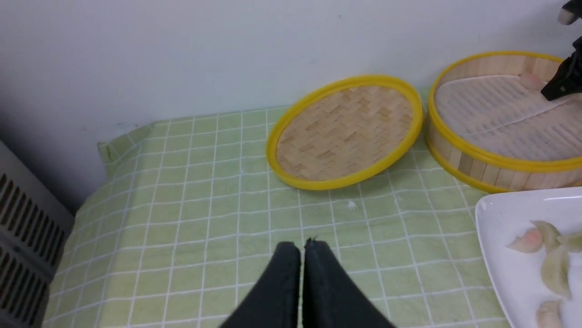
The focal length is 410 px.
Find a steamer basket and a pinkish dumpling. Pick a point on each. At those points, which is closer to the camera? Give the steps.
Steamer basket: pixel (504, 135), depth ≈ 61.8 cm
Pinkish dumpling: pixel (528, 243), depth ≈ 52.1 cm
Comparison: 52.1 < 61.8
Answer: pinkish dumpling
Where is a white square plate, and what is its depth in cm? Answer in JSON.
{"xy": [506, 211], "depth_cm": 55.6}
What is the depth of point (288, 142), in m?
0.71
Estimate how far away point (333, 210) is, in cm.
61.5
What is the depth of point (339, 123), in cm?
70.8
